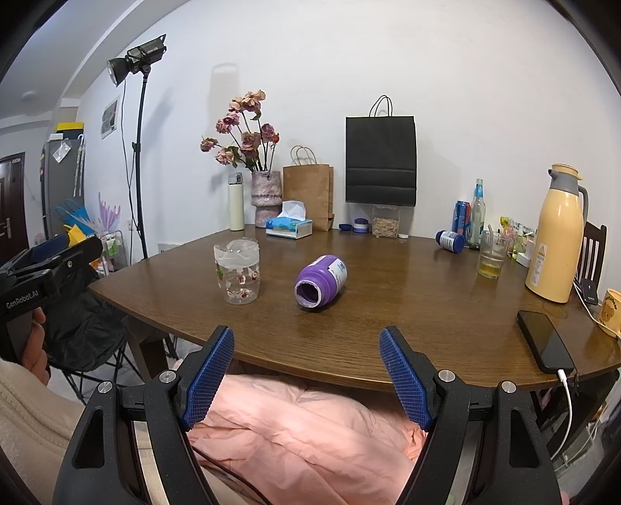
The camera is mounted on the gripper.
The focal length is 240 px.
Does `assert z(the purple cup seen at column 320, row 282) >= z(the flower vase seen at column 265, row 197)` pass, with z the distance along the camera's optical axis?
No.
A robot reported the purple cup seen at column 320, row 282 as the less distant object compared with the flower vase seen at column 265, row 197. Was that report accurate?
Yes.
Starting from the middle of the photo, should the arm slide right or left to touch the light stand seen at column 137, row 155?
Left.
If this photo were flipped upside down, would the flower vase seen at column 265, row 197 appear above the purple cup seen at column 320, row 282?
No.
